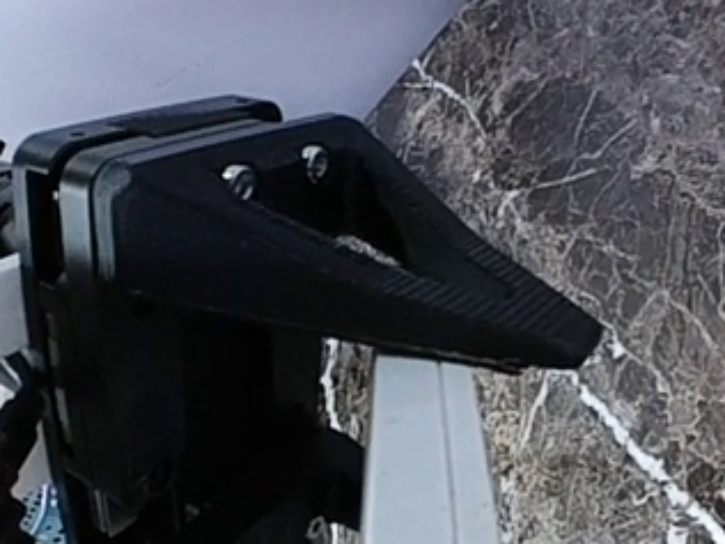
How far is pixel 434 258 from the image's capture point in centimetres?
13.8

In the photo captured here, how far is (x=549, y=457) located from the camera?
0.339 meters

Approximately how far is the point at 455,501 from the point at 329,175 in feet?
0.261

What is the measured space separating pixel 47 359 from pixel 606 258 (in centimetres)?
28.1

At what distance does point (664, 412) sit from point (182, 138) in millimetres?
237

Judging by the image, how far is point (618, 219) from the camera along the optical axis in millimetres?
367

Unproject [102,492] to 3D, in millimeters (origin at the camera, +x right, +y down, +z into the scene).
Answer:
(-54, 44, 152)

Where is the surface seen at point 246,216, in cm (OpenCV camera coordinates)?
(-1.8, -0.9, 12.2)

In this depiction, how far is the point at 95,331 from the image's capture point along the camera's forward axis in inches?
5.36

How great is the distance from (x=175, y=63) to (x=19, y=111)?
14.6cm

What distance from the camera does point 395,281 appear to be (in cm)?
11.9

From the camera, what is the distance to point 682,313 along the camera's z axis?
313 mm

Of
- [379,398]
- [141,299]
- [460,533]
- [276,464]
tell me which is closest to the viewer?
[460,533]

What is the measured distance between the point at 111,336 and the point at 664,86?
1.086 ft

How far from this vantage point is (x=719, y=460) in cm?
26.8

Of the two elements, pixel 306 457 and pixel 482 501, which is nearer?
pixel 482 501

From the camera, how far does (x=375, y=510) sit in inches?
3.40

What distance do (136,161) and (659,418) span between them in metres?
0.248

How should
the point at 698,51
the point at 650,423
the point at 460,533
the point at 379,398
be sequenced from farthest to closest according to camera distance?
the point at 698,51
the point at 650,423
the point at 379,398
the point at 460,533

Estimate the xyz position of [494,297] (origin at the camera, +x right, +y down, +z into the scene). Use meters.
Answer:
(0.021, 0.004, 0.125)

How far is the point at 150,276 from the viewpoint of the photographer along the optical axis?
12.5cm

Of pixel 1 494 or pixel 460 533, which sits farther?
pixel 1 494

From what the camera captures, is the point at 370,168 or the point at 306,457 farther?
the point at 306,457
